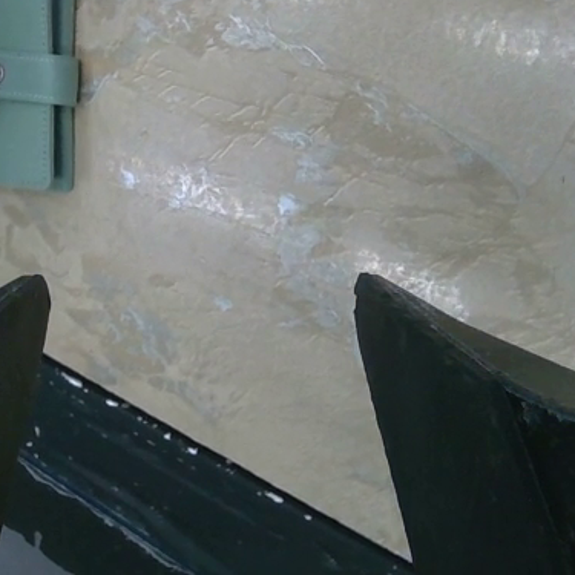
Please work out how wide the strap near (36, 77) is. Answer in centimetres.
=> ~2.1 centimetres
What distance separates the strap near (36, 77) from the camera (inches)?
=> ~10.5 inches
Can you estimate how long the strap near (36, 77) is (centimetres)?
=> ~3.4 centimetres
